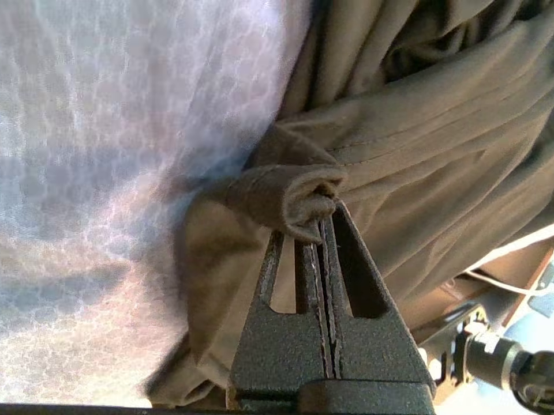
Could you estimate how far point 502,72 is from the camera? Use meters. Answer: That's 0.193m.
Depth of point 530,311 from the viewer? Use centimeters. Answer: Estimated at 109.2cm.
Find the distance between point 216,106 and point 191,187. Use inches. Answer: About 1.2in apart.
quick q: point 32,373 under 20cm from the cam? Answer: yes
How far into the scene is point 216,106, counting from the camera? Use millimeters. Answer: Around 127mm.
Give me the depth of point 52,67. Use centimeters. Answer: The camera is 9.6cm from point 52,67.
